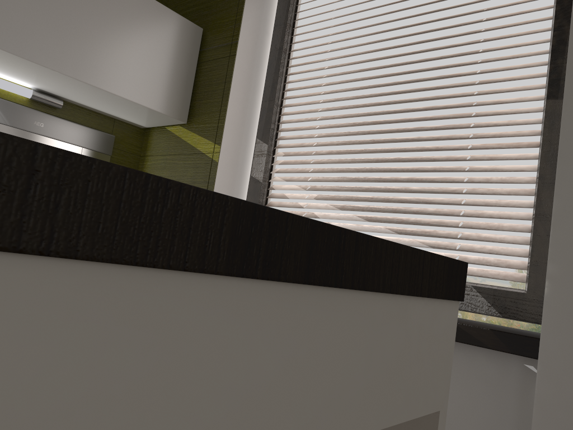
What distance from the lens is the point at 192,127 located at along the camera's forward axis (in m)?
2.14

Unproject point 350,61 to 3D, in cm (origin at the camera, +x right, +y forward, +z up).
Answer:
(142, 1098, 340)

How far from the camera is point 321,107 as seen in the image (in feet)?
35.4

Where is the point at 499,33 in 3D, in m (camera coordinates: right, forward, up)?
(5.05, 11.74, 4.28)

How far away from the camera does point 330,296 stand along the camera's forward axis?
44 centimetres

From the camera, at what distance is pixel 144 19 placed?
1961 millimetres

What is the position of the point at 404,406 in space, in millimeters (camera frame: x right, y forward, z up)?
(134, 560, -216)

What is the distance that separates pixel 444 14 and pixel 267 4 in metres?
10.7

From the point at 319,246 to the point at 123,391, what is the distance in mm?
191

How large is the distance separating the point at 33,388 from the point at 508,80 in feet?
5.12

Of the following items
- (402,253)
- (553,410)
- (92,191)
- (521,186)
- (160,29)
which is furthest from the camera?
(521,186)

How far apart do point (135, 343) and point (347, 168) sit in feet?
5.26

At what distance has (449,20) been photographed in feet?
37.8

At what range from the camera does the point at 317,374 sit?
1.40 ft

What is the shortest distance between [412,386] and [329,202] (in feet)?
33.2

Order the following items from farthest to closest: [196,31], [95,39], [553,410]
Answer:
1. [196,31]
2. [95,39]
3. [553,410]

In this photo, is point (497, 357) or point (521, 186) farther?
point (521, 186)

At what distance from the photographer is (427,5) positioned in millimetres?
11435

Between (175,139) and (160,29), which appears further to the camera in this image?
(175,139)

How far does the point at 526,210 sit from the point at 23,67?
38.7 ft

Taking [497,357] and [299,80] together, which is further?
[299,80]

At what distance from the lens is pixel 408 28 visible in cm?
1130

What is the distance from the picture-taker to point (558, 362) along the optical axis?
103 centimetres
